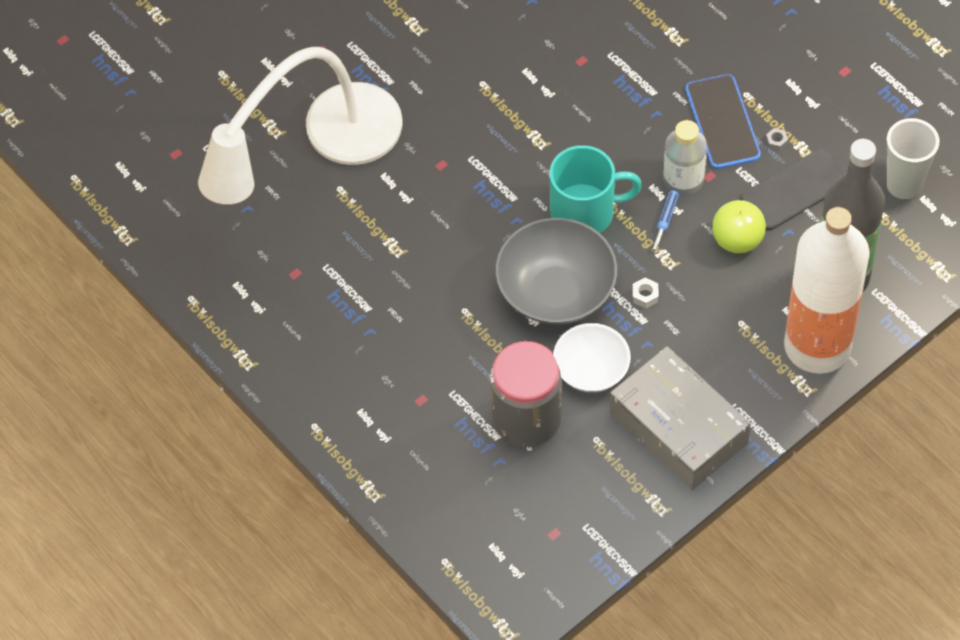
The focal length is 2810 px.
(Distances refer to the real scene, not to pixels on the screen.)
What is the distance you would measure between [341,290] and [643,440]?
46.0 cm

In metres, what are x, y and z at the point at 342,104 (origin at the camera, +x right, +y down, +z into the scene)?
(-0.189, -0.297, 3.864)

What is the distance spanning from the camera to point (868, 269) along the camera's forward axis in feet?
12.04

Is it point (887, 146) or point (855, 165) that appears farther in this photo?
point (887, 146)

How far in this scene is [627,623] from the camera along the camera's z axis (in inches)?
169.29

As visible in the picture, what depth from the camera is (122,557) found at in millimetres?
4376

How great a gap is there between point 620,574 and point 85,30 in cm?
112.2

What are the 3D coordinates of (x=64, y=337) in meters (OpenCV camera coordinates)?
(-0.677, 0.029, 4.576)

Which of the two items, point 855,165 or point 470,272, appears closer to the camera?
point 855,165

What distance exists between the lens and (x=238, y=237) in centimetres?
378.1

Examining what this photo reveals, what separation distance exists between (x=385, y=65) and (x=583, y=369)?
559 millimetres

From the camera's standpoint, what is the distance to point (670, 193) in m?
3.78

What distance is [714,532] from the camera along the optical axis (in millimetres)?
4374

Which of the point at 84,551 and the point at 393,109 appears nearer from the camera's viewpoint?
the point at 393,109

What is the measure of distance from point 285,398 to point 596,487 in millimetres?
424

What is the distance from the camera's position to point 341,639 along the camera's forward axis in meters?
4.30

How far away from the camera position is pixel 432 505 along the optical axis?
357.3 centimetres

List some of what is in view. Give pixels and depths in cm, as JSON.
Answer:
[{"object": "screwdriver", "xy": [666, 215], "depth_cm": 376.6}, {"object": "box", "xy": [679, 418], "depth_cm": 356.4}]
